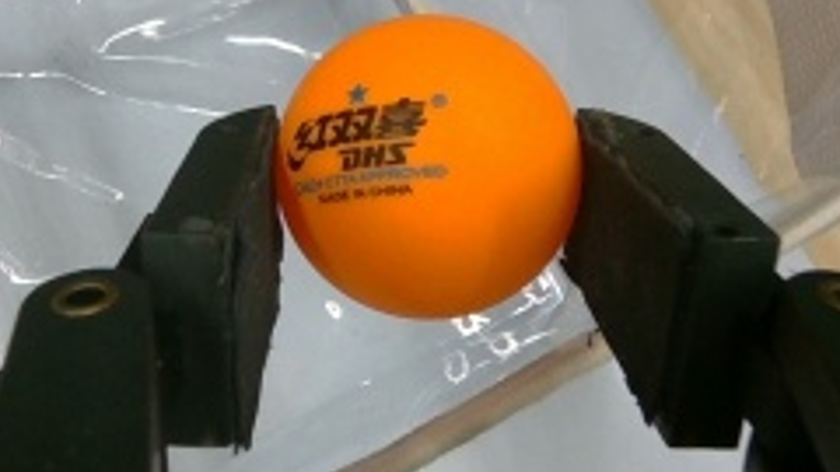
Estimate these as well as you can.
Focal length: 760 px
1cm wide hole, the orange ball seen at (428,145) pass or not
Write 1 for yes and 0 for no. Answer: 0
